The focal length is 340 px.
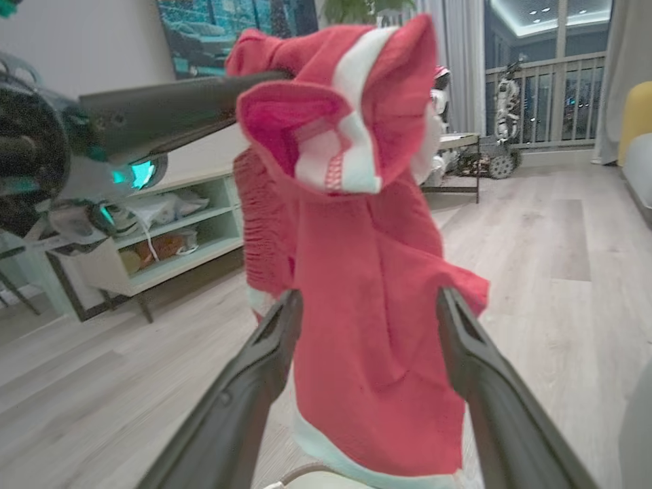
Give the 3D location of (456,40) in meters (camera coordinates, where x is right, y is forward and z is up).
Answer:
(1.258, 3.109, 1.969)

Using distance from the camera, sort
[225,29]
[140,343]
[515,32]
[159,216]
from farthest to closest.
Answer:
[515,32] > [225,29] > [159,216] > [140,343]

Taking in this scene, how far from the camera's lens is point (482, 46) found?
3.077 meters

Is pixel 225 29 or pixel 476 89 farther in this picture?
pixel 476 89

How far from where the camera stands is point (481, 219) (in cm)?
190.7

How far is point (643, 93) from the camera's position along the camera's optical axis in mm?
1948

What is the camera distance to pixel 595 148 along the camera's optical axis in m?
2.823

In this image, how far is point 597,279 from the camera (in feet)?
3.555

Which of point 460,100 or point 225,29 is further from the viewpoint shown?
point 460,100

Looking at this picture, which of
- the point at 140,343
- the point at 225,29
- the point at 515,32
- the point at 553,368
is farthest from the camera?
the point at 515,32

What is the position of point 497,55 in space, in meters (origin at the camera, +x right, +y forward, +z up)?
(1.709, 3.174, 1.893)

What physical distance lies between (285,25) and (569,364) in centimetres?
239.1

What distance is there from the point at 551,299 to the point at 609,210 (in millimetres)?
1105

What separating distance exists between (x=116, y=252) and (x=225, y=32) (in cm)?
130.7

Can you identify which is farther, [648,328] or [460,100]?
[460,100]

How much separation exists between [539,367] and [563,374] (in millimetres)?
53

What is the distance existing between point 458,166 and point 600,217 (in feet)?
5.670

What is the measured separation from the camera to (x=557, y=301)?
3.335 ft

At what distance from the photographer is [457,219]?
1.955 metres

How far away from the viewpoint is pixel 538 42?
296.5 cm

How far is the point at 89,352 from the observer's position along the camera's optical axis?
51.81 inches

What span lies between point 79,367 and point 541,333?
1491 mm

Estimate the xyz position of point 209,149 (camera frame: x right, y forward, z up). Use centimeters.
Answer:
(-62.8, 193.2, 52.0)
